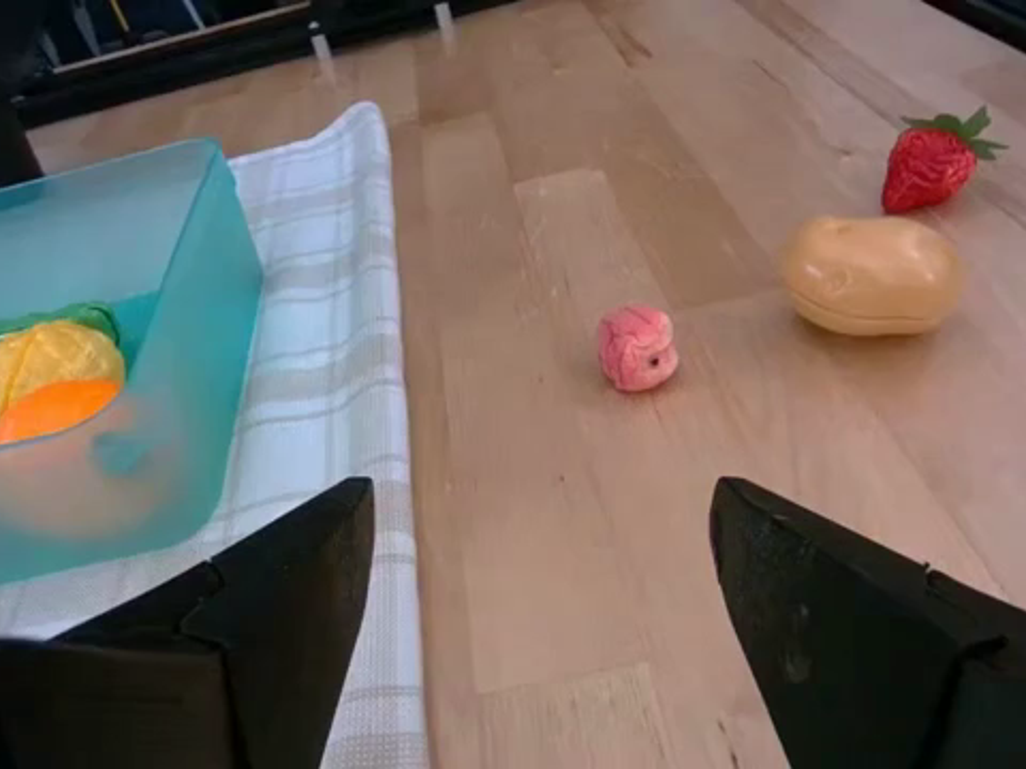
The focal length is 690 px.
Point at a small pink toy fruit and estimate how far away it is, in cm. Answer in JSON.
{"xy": [638, 353], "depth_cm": 23.9}
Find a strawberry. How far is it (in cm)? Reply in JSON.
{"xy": [937, 150], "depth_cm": 27.2}
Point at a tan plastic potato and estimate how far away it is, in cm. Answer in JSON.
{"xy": [871, 268], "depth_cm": 22.3}
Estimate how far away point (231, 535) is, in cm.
23.3
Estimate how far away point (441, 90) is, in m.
0.48
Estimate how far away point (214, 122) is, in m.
0.53
